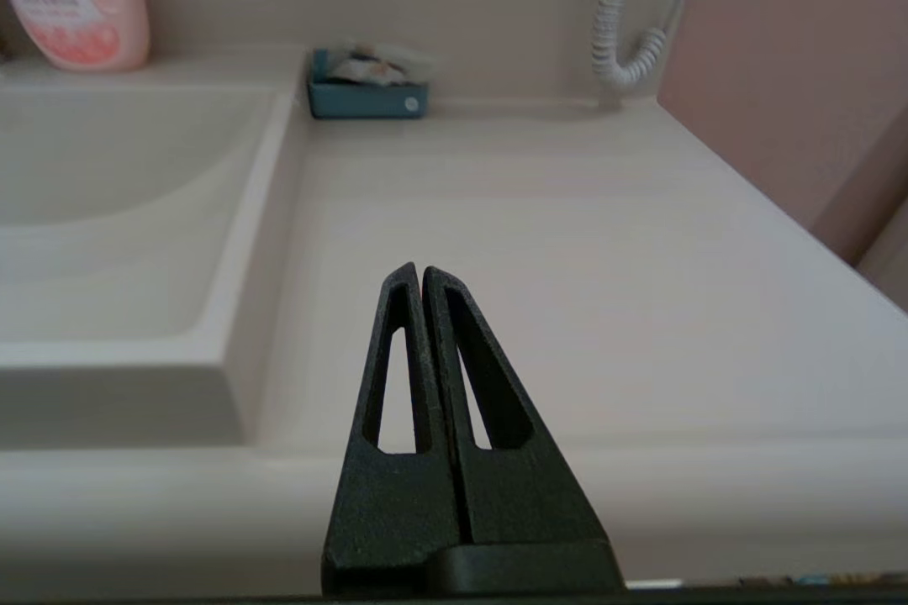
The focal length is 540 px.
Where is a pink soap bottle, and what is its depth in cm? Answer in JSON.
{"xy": [90, 32], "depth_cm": 45.8}
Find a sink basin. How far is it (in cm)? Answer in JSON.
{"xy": [108, 187], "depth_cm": 48.3}
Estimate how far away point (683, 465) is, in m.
0.237
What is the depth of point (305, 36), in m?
0.535
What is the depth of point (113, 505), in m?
0.224
